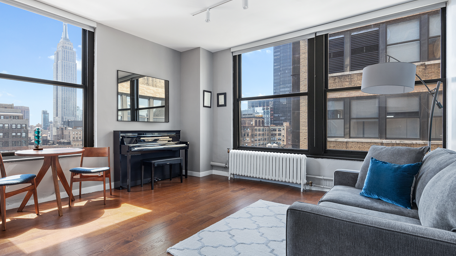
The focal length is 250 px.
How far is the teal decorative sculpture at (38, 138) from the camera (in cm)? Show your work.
Edge pixels: (38, 126), (38, 150)
Real span: about 32.8 cm
Span in pixels = 150 - 126 = 24 px
Distance = focal length * real span / span in pixels = 250 * 32.8 / 24 = 341.7 cm
